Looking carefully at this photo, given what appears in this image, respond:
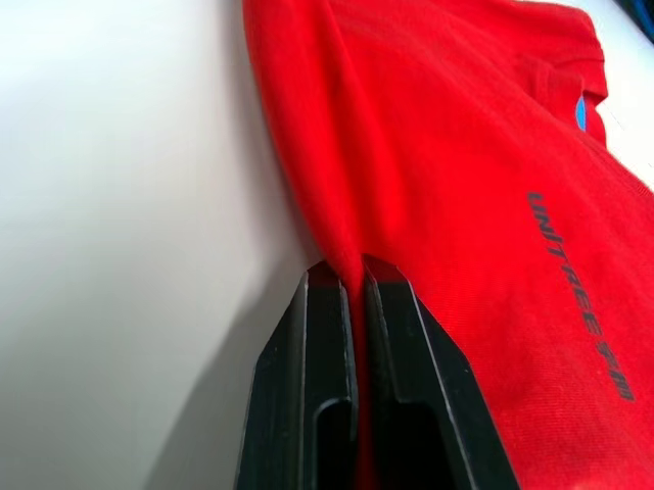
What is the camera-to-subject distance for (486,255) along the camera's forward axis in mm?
111

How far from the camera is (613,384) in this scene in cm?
10.2

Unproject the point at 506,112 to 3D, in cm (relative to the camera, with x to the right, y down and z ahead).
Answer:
(7.0, -5.0, 15.6)

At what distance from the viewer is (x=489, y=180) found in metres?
0.128

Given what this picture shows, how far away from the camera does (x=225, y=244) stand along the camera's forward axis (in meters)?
0.097

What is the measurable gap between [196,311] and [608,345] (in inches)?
4.36

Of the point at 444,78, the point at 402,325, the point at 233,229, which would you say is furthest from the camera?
the point at 444,78

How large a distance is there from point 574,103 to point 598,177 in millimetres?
64

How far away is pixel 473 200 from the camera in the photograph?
0.120m

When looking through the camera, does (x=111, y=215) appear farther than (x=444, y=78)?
No

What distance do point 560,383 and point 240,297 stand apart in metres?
0.078

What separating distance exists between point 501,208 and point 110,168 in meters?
0.109

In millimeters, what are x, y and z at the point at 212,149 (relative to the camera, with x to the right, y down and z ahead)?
(-31, -25, 108)

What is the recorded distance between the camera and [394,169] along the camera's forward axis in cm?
11.2

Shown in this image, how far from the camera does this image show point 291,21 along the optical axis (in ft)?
0.396

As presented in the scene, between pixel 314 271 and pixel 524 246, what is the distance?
0.071 metres

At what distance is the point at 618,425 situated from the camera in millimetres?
93

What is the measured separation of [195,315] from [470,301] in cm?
6.6

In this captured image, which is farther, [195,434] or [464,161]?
[464,161]

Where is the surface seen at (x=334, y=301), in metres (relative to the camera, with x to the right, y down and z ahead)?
(0.001, 0.011, 0.071)

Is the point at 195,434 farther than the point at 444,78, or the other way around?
the point at 444,78

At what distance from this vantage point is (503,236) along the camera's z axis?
0.118 m

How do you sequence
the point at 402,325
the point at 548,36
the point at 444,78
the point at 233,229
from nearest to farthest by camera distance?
the point at 402,325 < the point at 233,229 < the point at 444,78 < the point at 548,36
